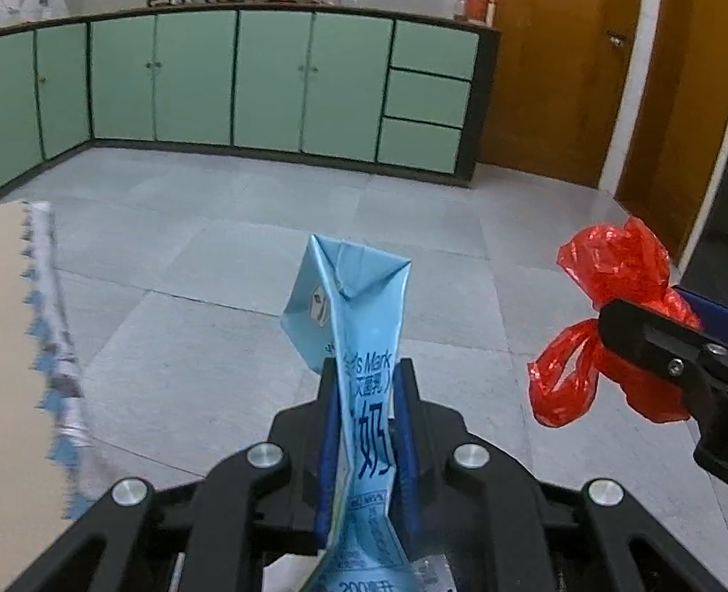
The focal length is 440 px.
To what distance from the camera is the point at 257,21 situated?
5.463 feet

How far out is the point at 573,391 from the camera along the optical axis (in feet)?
0.47

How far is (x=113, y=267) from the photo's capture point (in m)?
1.16

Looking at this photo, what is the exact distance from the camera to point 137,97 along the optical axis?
1914mm

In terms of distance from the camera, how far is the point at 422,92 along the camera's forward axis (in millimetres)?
1784

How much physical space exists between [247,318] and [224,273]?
221 mm

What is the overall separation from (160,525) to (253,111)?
2.12m

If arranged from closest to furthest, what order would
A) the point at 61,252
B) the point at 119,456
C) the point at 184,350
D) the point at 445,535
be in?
the point at 445,535
the point at 119,456
the point at 184,350
the point at 61,252

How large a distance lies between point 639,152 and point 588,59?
628 mm

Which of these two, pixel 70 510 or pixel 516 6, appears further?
pixel 516 6

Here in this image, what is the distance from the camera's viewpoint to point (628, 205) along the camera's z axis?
2.28m

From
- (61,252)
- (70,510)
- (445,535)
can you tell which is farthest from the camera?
(61,252)

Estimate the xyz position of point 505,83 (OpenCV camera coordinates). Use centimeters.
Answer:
(80.8, -119.6, 219.6)

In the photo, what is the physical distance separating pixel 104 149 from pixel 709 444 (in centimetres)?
264.2

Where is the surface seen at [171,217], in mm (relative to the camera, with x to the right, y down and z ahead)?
(-689, -271, 1454)

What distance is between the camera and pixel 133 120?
1.99 metres

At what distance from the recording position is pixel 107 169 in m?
1.82

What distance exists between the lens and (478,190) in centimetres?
203.5

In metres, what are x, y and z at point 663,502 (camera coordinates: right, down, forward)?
(0.614, 0.441, 0.683)

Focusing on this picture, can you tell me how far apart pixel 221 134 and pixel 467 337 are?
5.247ft

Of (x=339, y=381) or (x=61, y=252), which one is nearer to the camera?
(x=339, y=381)

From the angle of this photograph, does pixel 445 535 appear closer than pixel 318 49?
Yes

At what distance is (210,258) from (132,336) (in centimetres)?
39.2
